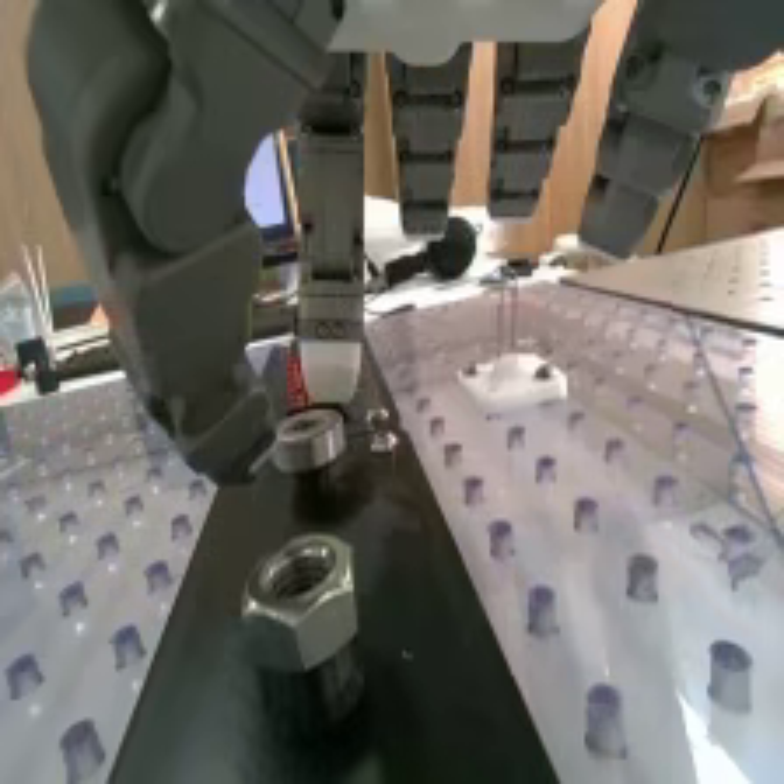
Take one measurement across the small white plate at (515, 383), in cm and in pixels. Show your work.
Actual size ≈ 4.5 cm
Edges: (460, 383), (565, 383)
Apparent size = 565 - 460 = 105 px
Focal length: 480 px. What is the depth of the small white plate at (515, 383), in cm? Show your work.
Distance = focal length · actual size / apparent size = 480 · 4.5 / 105 = 20.6 cm
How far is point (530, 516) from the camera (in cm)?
13.5
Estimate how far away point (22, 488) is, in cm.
21.8
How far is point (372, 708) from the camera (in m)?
0.081
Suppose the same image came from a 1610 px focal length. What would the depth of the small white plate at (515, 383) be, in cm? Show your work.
Distance = focal length · actual size / apparent size = 1610 · 4.5 / 105 = 69.0 cm
